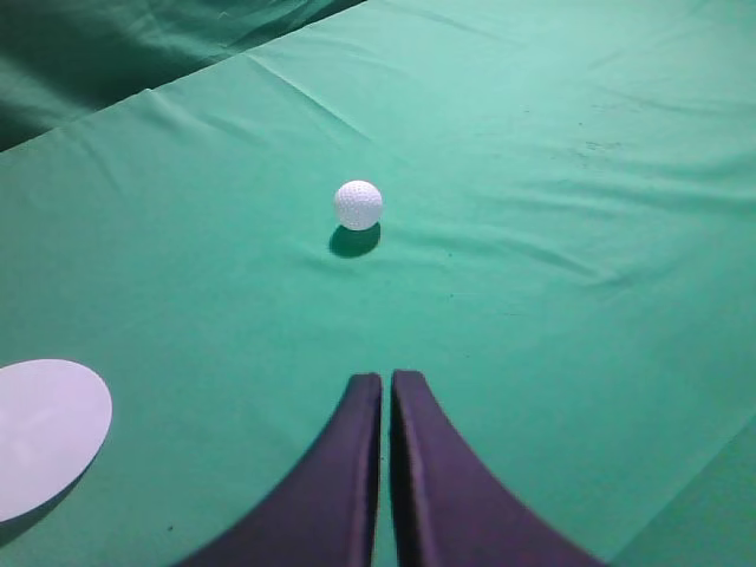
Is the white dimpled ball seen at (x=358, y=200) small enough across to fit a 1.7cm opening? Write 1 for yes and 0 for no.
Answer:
0
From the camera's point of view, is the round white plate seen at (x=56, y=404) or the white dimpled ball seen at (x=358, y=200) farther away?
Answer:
That's the white dimpled ball.
